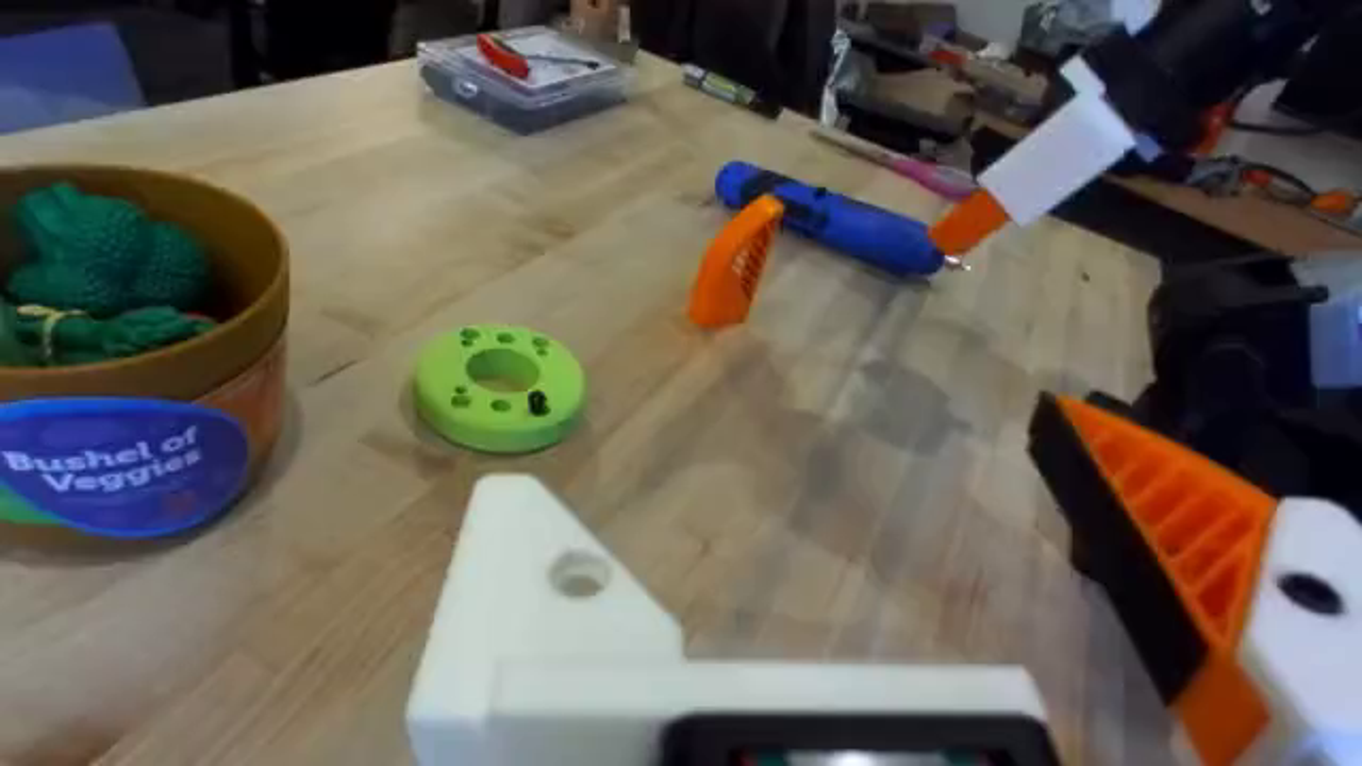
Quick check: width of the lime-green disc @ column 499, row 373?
Somewhere near 8.4 centimetres.
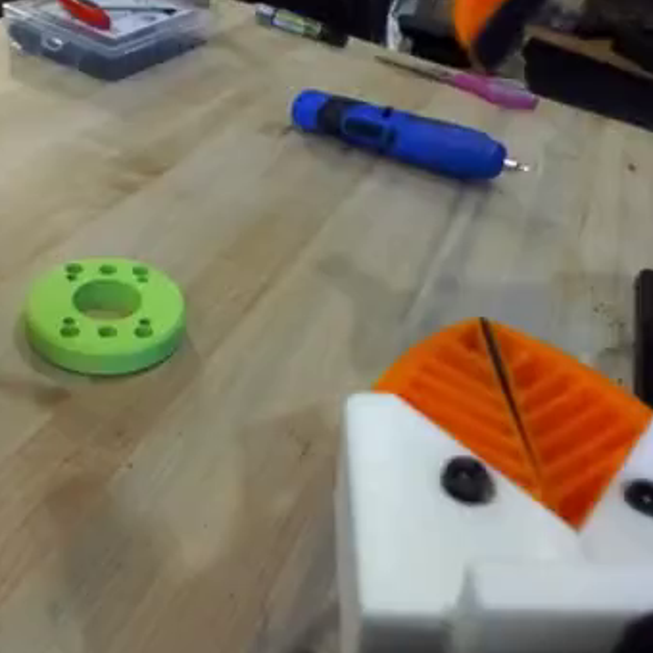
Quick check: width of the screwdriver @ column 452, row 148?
Somewhere near 4.2 centimetres.
